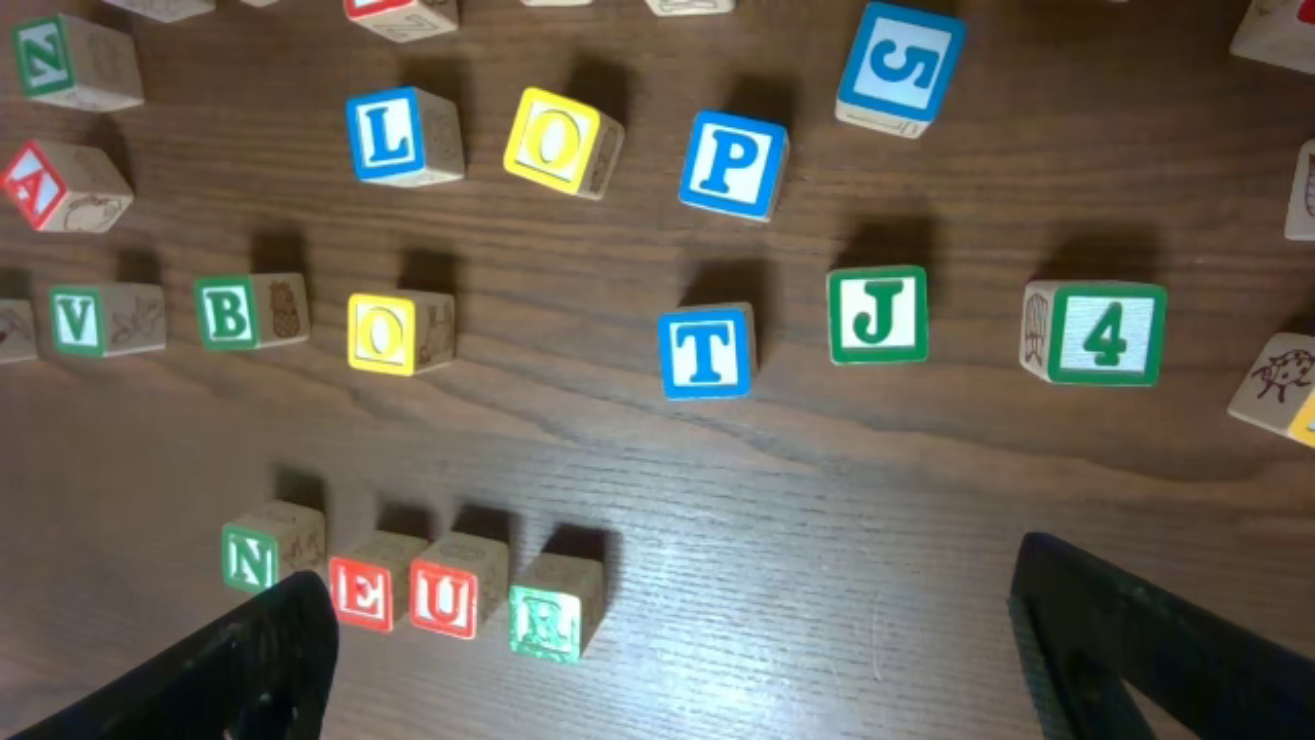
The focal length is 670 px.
**Question:** Where, left or right, would the red-lettered cube at (366, 572) be in a top-bottom flipped copy of the picture?
a: left
b: right
**Answer:** a

**Question:** If the small wooden cube at (272, 541) and the yellow cube at (564, 144) swapped places, on which side of the small wooden cube at (272, 541) would the yellow cube at (564, 144) then be in the image, left or right?
a: left
b: right
**Answer:** a

**Question:** Sweeping the yellow cube at (564, 144) away from the red-lettered cube at (366, 572) means moving it which way in the image, right or left?
a: left
b: right
**Answer:** b

**Question:** If someone viewed this photo upside down, would the small wooden cube at (272, 541) look lower than the yellow block at (381, 315) to them?
a: no
b: yes
**Answer:** a

**Question:** If pixel rows were numbered from the bottom of the photo upward, which of the red-lettered cube at (366, 572) or the yellow block at (381, 315) would sit on a higher-numbered row?
a: the yellow block
b: the red-lettered cube
**Answer:** a

